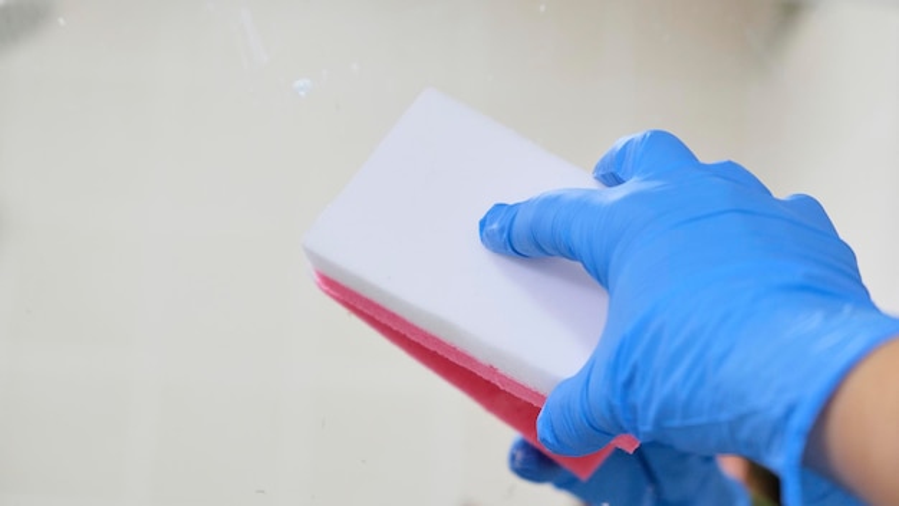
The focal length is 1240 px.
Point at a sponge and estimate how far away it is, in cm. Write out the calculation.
Location: (450, 268)
Edges: (384, 141), (593, 469)
Apparent size = √((593 − 384)² + (469 − 141)²) = 389 px
Physical size ≈ 11.0 cm
Depth = focal length × physical size / apparent size = 1240 × 11.0 / 389 = 35.1 cm
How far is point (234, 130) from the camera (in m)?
0.459
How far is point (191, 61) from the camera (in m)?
0.466
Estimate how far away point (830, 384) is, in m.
0.260
